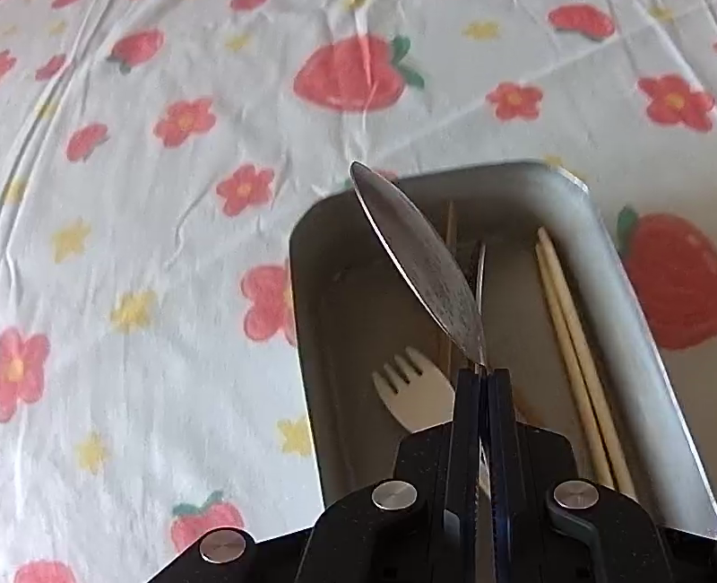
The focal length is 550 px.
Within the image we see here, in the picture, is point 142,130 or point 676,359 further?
point 142,130

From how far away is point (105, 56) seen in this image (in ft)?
1.28

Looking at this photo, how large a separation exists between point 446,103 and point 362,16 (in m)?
0.12

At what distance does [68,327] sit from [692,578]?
0.971 feet

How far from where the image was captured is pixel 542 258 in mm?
245

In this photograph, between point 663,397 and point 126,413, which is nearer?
point 663,397

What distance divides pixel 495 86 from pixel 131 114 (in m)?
0.25

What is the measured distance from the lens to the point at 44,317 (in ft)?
0.91

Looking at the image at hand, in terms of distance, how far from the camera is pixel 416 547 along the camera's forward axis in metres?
0.08

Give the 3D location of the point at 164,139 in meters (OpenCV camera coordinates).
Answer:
(-0.128, -0.093, 0.330)

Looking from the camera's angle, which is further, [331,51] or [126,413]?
[331,51]

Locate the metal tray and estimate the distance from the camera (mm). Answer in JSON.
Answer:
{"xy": [323, 249], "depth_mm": 232}

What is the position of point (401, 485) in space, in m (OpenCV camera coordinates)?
(0.006, 0.031, 0.085)

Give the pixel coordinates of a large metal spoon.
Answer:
(417, 263)

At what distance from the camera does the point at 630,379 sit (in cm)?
19.4

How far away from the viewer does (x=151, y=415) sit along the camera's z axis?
0.24 metres

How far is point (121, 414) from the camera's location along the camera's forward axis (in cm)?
24.6

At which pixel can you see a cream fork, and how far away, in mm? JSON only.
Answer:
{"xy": [414, 402], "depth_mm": 207}

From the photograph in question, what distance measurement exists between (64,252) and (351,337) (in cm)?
18.7

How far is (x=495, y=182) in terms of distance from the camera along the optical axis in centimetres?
22.2
